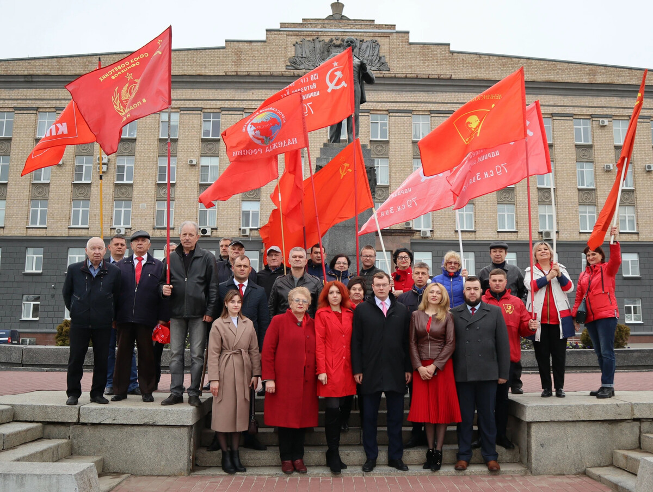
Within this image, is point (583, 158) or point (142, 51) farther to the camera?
point (583, 158)

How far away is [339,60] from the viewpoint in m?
8.02

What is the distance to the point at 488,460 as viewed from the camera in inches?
226

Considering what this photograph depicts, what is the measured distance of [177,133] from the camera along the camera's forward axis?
1334 inches

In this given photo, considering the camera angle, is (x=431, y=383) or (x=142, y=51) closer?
(x=431, y=383)

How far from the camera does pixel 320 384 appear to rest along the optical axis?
5.68 metres

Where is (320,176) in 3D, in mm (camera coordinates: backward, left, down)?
(-8586, 91, -1100)

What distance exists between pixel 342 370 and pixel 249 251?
89.8 ft

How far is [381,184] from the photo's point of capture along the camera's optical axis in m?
33.2

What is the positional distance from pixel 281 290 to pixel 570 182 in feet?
103

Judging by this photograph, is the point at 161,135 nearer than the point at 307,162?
No

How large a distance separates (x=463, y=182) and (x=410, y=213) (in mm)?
1170

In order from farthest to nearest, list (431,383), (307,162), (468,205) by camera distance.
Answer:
(468,205), (307,162), (431,383)

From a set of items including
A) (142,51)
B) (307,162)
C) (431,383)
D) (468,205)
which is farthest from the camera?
(468,205)

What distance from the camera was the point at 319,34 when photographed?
34531 millimetres

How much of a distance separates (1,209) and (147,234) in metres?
32.1

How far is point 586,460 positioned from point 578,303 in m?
1.77

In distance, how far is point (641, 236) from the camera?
33.2m

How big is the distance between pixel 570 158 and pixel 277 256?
30826 millimetres

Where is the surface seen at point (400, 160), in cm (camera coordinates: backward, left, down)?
(-3322, -456, -522)

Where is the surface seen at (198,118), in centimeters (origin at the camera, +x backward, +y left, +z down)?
(-3388, 802, -795)

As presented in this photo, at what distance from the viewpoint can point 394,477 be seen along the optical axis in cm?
555

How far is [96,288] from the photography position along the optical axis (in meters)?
6.14
